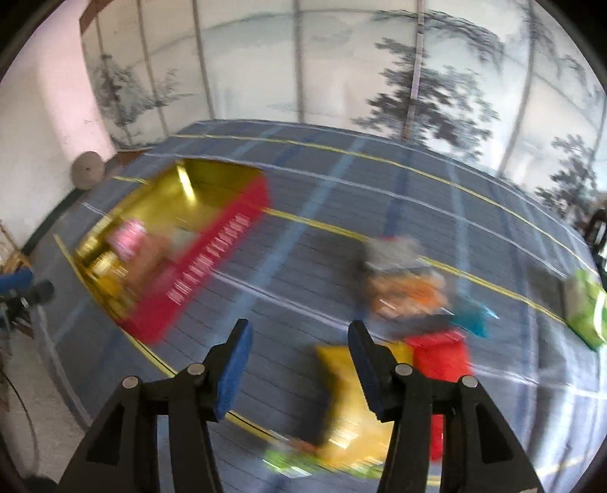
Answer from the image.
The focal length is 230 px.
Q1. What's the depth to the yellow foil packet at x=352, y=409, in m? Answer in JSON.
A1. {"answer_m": 0.132}

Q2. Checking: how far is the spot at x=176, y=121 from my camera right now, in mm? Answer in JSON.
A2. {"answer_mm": 1120}

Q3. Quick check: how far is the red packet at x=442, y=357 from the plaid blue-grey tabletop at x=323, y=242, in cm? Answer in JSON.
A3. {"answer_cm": 16.9}

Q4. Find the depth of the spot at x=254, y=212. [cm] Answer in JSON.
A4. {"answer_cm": 26.6}

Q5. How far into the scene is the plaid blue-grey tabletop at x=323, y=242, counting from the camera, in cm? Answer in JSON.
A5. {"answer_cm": 25.5}

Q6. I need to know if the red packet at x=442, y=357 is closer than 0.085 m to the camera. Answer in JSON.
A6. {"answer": false}

